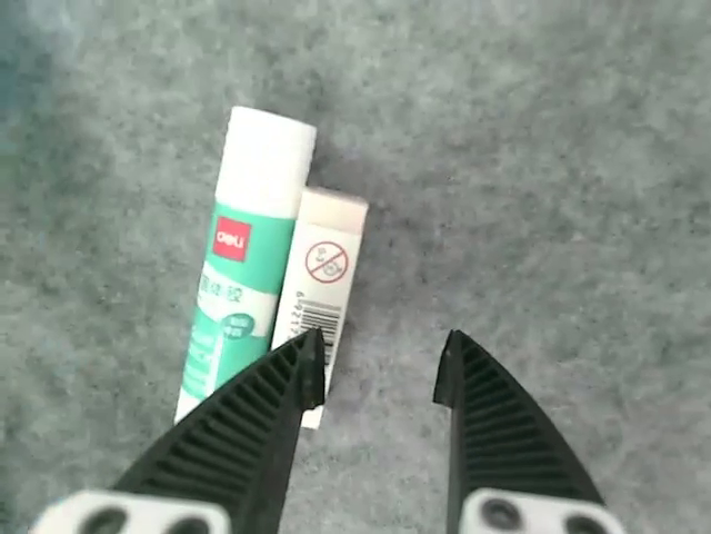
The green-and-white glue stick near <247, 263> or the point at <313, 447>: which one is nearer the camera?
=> The green-and-white glue stick near <247, 263>
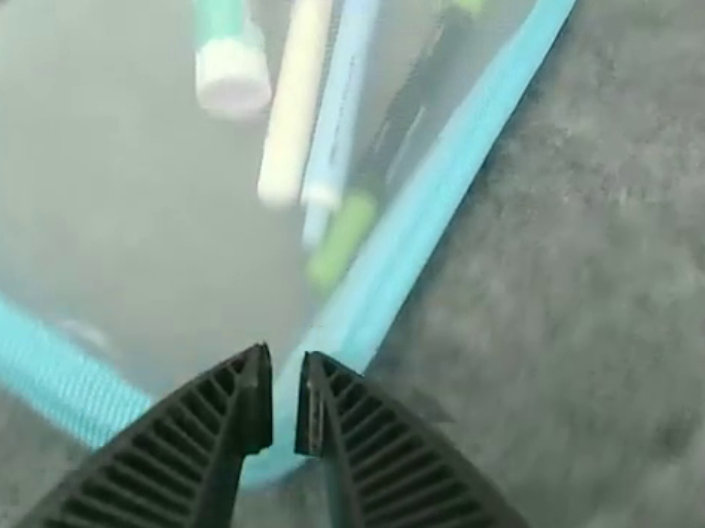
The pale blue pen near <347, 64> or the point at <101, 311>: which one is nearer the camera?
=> The point at <101, 311>
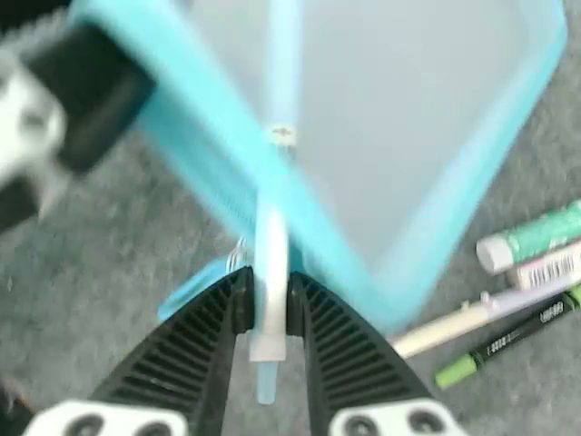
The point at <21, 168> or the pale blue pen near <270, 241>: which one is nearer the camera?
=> The point at <21, 168>
